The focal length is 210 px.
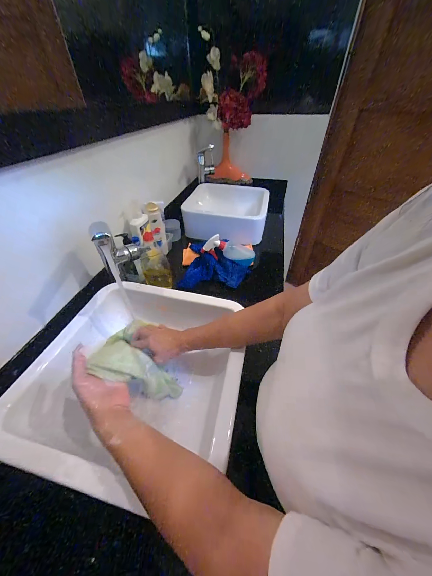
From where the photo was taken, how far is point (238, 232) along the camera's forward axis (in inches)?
37.87

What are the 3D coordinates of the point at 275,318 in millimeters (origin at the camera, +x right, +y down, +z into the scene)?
(113, 57, 404)

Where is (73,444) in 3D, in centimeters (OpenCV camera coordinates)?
(-24.3, 26.6, 36.3)

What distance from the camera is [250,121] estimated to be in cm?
117.2

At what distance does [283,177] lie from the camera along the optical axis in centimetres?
136.9

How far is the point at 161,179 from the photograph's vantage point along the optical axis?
1.227 m

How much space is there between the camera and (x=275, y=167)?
131.6 cm

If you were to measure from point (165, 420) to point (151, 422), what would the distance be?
27mm

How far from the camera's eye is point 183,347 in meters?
0.451

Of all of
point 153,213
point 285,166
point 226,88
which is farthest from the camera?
point 285,166

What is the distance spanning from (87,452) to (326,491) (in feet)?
1.197

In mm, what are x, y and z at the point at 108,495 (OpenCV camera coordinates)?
(-141, 270, 278)

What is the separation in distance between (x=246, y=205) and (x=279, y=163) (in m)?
0.399

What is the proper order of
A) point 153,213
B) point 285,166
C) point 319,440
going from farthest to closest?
1. point 285,166
2. point 153,213
3. point 319,440

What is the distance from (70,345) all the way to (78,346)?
0.017m

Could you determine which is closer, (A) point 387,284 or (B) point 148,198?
(A) point 387,284

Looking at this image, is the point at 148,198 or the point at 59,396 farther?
the point at 148,198

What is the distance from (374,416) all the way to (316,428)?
47 mm

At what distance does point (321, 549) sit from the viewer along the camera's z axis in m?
0.148

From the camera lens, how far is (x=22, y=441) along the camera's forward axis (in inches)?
12.48

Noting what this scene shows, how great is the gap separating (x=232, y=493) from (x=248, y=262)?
2.191 feet

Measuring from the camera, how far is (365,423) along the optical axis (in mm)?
155

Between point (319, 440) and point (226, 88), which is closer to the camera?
point (319, 440)
